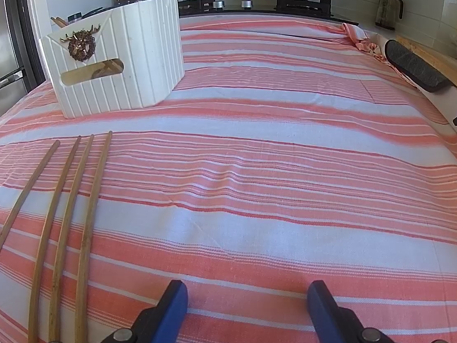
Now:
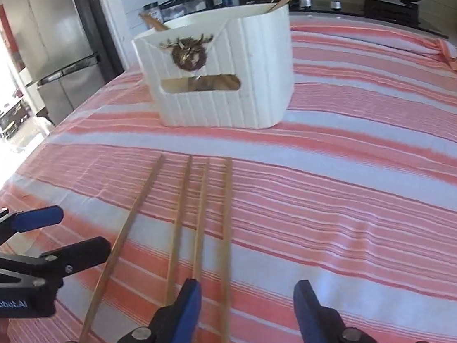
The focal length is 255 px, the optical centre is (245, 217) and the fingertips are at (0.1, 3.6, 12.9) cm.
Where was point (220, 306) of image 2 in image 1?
[80, 253]
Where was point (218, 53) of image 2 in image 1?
[104, 40]
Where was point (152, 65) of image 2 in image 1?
[53, 61]
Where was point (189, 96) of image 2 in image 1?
[83, 85]
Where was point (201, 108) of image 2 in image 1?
[93, 95]
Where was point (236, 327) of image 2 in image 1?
[95, 271]
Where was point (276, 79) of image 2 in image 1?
[157, 60]
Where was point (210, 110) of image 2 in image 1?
[101, 96]
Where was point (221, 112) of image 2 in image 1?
[110, 97]
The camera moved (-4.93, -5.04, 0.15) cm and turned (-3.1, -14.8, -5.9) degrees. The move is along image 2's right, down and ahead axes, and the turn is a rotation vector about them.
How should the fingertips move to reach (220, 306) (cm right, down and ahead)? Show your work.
In image 1: (80, 253)
Lens distortion: noticeable, but triangulation still works here
With the camera's turn undone = (80, 253) rotated by (3.1, 14.8, 5.9) degrees = (160, 224)
Disparity in y = 224 - 306 = -82 px
Pixels from centre = 224 - 217 = 7 px
Depth = (focal length * move down - pixels from centre * move ahead) / disparity = (255 * (-5.04) - 7 * 0.15) / (-82) = (-1285.2 - 1.05) / (-82) = -1286.25 / (-82) = 15.7 cm
Right of the camera ≈ -1.6 cm
Down from the camera ≈ 5.7 cm
Offset = (right, down, depth) - fingertips = (-1.6, 5.7, 15.7) - (0.1, 3.6, 12.9) = (-1.7, 2.1, 2.8) cm
Between the fingers? no
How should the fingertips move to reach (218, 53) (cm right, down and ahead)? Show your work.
In image 1: (104, 40)
Lens distortion: too large to triangulate
Depth ≈ 20.0 cm
Right of the camera ≈ -2.5 cm
Down from the camera ≈ -15.3 cm
Offset = (right, down, depth) - fingertips = (-2.5, -15.3, 20.0) - (0.1, 3.6, 12.9) = (-2.6, -18.9, 7.1) cm
Between the fingers? no
